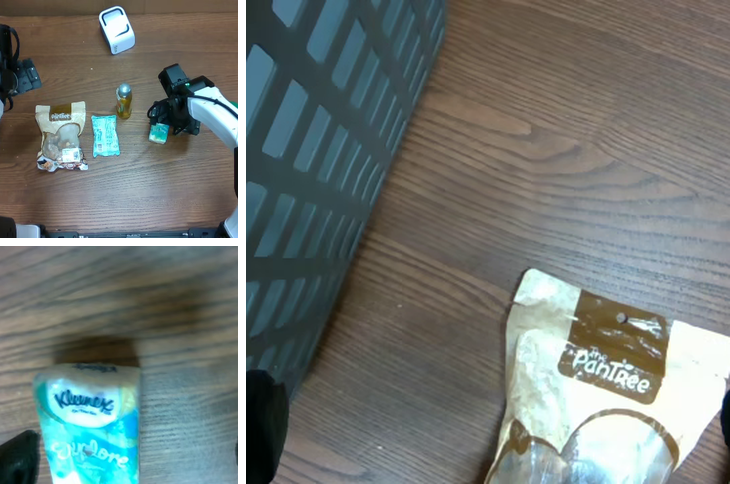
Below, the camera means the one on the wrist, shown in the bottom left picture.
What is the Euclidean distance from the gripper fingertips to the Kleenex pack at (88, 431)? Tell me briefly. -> The gap is 3.1 cm.
